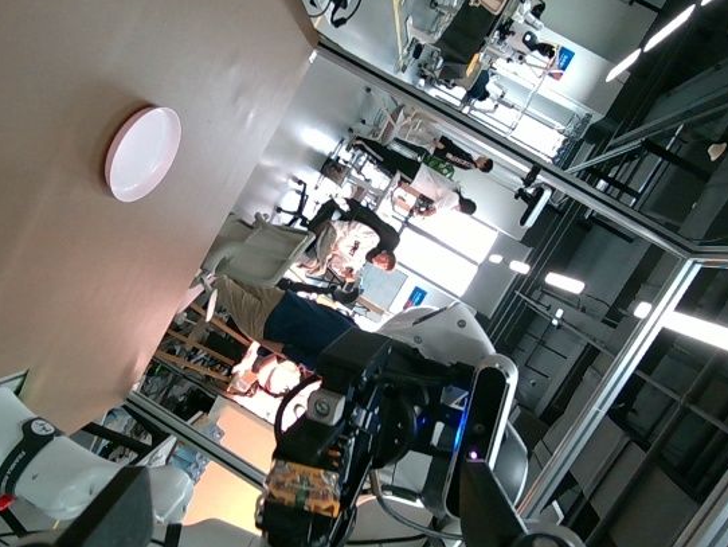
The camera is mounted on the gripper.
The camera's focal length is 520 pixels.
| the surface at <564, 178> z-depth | 1406 mm |
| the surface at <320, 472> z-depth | 338 mm |
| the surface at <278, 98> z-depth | 1406 mm |
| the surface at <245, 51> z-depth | 1089 mm |
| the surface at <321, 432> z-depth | 347 mm |
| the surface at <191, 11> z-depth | 843 mm |
